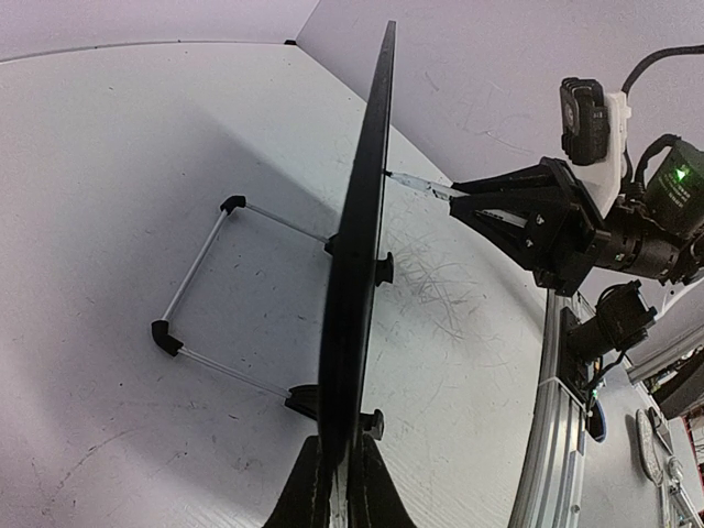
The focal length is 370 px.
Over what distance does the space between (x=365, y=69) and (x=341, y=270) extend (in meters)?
0.725

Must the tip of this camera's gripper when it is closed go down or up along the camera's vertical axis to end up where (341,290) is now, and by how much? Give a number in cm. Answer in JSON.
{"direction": "up", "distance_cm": 4.6}

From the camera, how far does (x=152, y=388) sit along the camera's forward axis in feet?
0.649

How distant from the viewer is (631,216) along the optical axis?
0.221 metres

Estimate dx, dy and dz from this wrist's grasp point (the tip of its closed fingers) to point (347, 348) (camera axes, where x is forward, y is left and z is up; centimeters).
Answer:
(-3.2, 0.0, 3.6)

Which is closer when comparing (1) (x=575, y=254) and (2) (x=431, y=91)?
(1) (x=575, y=254)

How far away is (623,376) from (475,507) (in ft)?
2.018

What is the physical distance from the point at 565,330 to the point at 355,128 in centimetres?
46.8

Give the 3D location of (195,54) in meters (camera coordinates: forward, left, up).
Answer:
(0.453, 0.210, 0.289)

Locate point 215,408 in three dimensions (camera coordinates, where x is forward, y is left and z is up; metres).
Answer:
(0.213, 0.080, -0.095)

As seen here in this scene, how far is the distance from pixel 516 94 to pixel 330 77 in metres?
0.346

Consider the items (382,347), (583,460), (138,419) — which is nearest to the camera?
(138,419)

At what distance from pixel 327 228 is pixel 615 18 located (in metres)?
0.609

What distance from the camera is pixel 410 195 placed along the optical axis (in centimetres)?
52.8

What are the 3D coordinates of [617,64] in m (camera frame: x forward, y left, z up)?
(0.459, -0.468, 0.328)

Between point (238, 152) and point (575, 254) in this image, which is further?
point (238, 152)

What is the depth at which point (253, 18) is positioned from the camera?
0.571 meters

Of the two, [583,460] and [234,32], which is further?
[234,32]

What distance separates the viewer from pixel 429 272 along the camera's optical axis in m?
0.435

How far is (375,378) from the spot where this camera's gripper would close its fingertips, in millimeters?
211

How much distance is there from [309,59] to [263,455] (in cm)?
68.9

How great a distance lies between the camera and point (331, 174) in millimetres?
445

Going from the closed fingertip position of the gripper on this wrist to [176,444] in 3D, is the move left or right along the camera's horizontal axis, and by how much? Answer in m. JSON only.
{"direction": "left", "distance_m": 0.097}

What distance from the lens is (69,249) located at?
214mm

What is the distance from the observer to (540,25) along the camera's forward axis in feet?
1.641

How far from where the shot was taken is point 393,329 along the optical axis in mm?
343

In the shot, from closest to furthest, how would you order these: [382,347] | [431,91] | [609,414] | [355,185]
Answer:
1. [355,185]
2. [382,347]
3. [609,414]
4. [431,91]
